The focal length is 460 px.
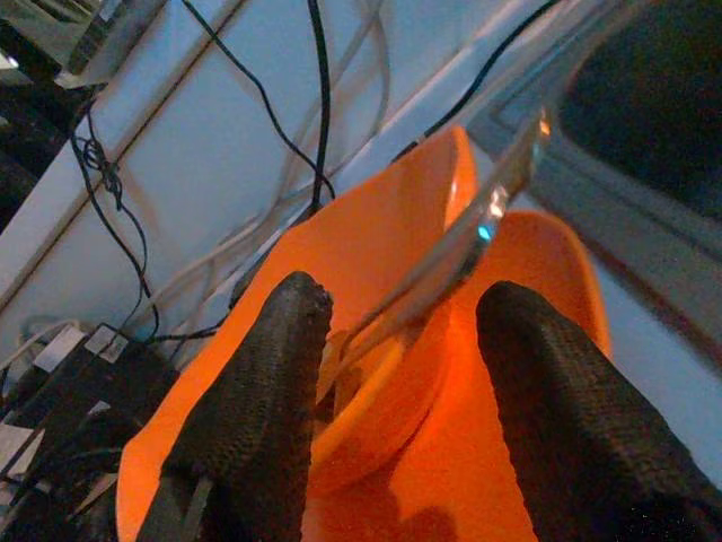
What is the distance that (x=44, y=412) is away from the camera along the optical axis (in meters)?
0.454

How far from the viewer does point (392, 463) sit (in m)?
0.168

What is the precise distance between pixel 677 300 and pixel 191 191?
42.0 centimetres

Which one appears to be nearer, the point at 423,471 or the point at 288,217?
the point at 423,471

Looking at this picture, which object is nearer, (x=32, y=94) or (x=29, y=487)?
(x=29, y=487)

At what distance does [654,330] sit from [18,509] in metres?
0.390

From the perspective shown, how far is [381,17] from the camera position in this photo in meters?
0.383

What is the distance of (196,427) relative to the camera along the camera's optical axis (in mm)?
63

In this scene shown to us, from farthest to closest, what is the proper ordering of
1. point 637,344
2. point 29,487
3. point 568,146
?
1. point 29,487
2. point 568,146
3. point 637,344

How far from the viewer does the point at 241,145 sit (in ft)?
1.391

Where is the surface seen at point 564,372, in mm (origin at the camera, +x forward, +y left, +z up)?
(68, -30, -15)

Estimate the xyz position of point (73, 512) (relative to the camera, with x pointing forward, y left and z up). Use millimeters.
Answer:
(342, 217, -181)

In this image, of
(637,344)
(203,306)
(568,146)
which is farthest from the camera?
(203,306)

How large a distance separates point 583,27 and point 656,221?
23.8cm

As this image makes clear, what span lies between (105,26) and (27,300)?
1.146 feet

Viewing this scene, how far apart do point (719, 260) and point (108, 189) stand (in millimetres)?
413

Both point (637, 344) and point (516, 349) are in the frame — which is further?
point (637, 344)

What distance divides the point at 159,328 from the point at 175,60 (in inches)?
11.88

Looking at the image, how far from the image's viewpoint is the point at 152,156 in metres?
0.429

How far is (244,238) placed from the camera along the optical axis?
1.567 feet

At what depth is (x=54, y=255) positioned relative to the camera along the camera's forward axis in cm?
49.3

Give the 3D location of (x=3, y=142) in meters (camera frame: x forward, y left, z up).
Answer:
(0.495, 0.391, 0.141)

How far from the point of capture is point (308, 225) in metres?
0.276
